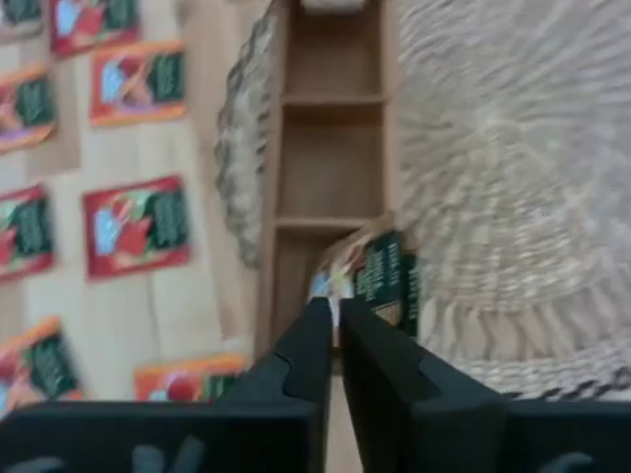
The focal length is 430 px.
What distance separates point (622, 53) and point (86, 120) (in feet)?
1.308

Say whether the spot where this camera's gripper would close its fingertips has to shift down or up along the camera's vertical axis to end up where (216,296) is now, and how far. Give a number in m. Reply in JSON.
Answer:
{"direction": "down", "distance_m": 0.022}

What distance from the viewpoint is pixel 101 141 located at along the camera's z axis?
318mm

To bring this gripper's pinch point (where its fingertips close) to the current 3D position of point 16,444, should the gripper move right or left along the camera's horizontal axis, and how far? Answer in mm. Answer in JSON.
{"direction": "left", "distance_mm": 31}

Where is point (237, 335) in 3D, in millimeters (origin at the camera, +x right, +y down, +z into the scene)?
(-53, 67, 283)

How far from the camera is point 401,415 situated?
0.204ft

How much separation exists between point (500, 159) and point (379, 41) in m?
0.115

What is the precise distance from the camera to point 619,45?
1.034 feet

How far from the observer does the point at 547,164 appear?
29.7 centimetres

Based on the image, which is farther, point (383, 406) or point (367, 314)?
point (367, 314)

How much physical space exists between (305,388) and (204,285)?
0.792ft

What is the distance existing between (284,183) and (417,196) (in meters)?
0.091

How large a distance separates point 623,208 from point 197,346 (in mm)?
296

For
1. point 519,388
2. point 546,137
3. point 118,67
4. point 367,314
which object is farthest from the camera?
point 118,67

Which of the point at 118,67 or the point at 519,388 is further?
the point at 118,67

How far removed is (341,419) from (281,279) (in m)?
0.099

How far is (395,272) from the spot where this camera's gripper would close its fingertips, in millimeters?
107

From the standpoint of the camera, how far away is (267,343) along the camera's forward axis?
0.228 meters

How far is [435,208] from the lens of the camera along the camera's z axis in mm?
293

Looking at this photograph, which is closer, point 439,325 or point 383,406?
point 383,406

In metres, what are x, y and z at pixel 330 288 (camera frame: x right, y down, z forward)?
(0.008, 0.028, 0.229)

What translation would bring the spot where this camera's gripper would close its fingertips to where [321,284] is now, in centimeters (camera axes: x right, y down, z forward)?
(-0.2, 0.7, 12.5)

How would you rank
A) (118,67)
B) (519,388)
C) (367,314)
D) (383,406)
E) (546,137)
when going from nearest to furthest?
(383,406) → (367,314) → (519,388) → (546,137) → (118,67)

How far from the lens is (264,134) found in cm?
31.0

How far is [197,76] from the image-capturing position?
0.327 m

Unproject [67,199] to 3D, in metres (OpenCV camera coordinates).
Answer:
(-0.185, -0.028, 0.308)

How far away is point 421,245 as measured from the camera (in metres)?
0.289
